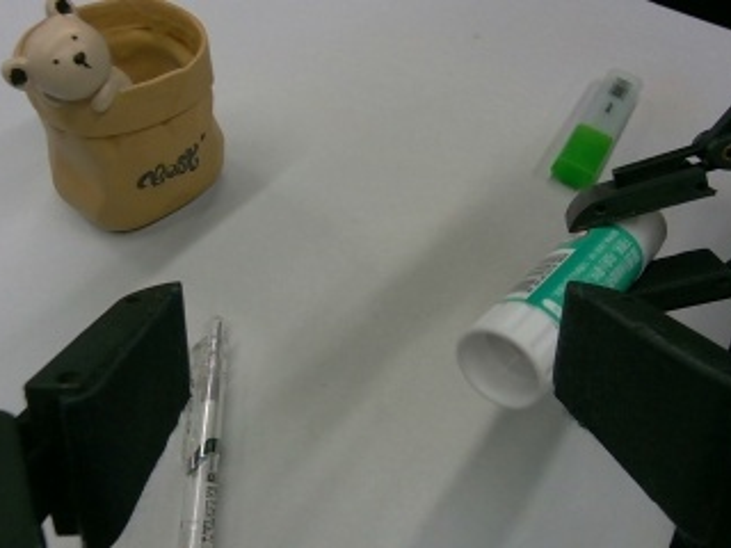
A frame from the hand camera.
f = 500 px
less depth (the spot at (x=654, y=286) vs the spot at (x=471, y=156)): the spot at (x=654, y=286)
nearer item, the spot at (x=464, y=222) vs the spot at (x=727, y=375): the spot at (x=727, y=375)
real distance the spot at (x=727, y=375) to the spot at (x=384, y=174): 23.4 cm
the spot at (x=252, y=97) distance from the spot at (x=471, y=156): 14.2 cm
